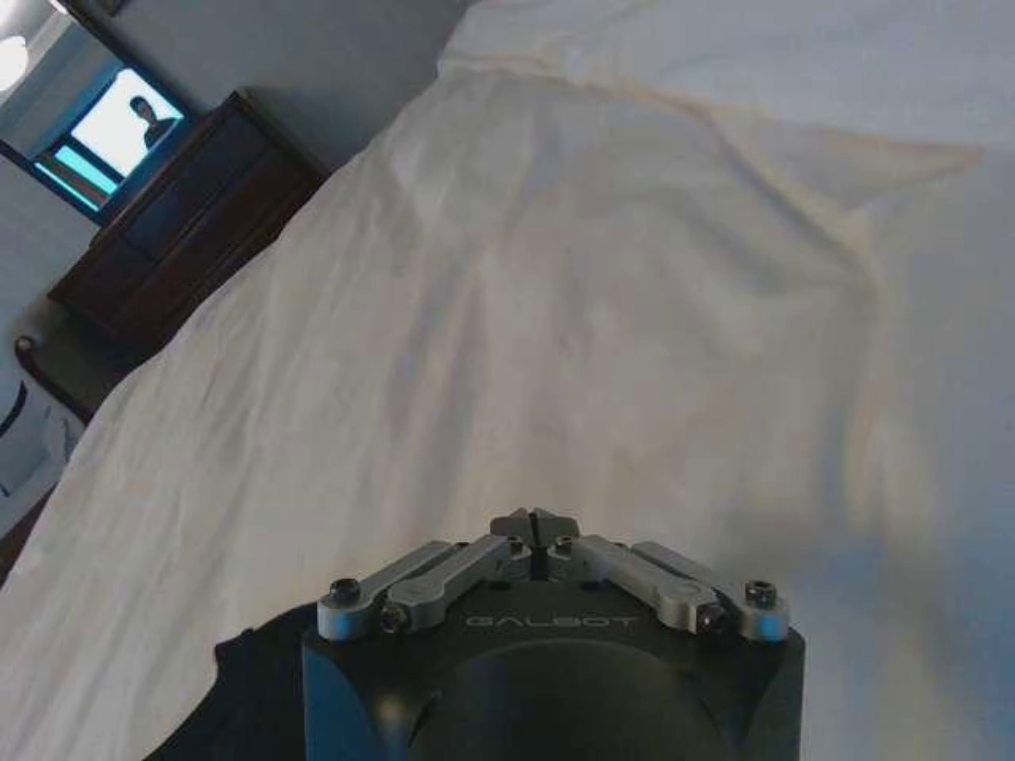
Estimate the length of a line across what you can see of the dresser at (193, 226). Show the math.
Physical size: about 116.5 cm
Edge pixels: (95, 333), (279, 134)
Apparent size = sqrt((279 - 95)^2 + (333 - 134)^2) = 271 px
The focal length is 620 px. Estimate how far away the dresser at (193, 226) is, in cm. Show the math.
Distance = focal length * physical size / apparent size = 620 * 116.5 / 271 = 266.5 cm
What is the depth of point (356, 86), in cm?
292.7
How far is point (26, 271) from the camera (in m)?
2.877
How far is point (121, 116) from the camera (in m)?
2.694
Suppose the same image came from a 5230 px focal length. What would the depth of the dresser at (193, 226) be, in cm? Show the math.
Distance = focal length * physical size / apparent size = 5230 * 116.5 / 271 = 2248.3 cm
